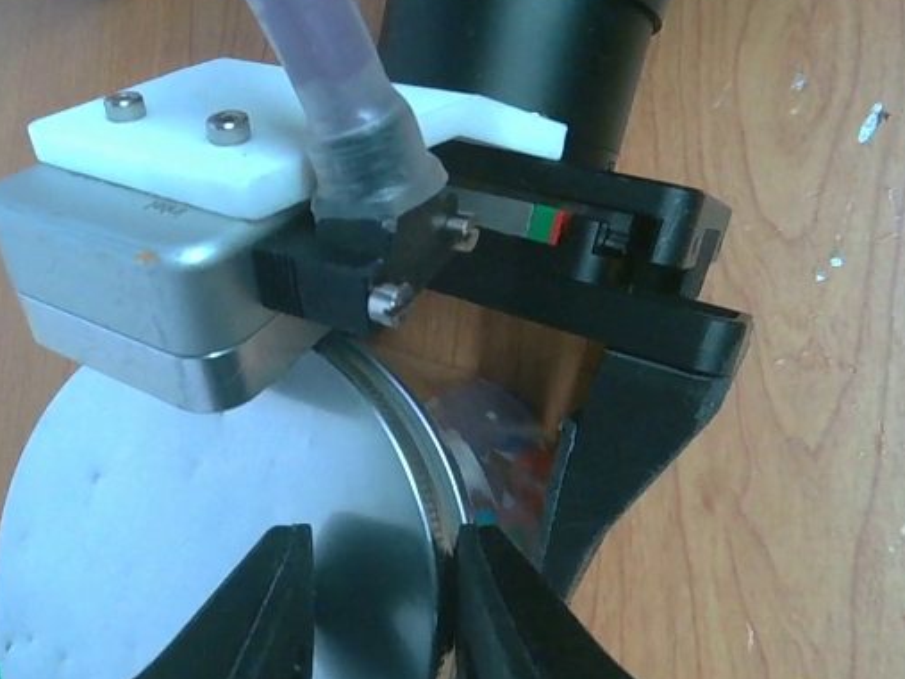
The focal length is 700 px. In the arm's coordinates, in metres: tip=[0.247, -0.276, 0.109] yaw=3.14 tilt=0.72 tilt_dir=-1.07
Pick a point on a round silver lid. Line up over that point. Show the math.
Round silver lid: at (141, 499)
Going straight down, the gripper lands at: (387, 571)
Gap right in the image ≈ -0.040 m
Gap up in the image ≈ 0.008 m
Image right, in the arm's axes = (cos(yaw), sin(yaw)) = (cos(3.14), sin(3.14)) = (-1.000, 0.002)
Image up, in the arm's axes = (-sin(yaw), cos(yaw)) = (-0.002, -1.000)
Move = gap right * image right + gap up * image up = -0.040 * (-1.000, 0.002) + 0.008 * (-0.002, -1.000) = (0.040, -0.008) m
New position = tip + move = (0.247, -0.276) + (0.040, -0.008) = (0.287, -0.284) m
Length of the move = sqrt(0.040^2 + (-0.008)^2) = 0.041 m
Lined up before the move (within 0.02 m)? 0.041 >= 0.02, so no
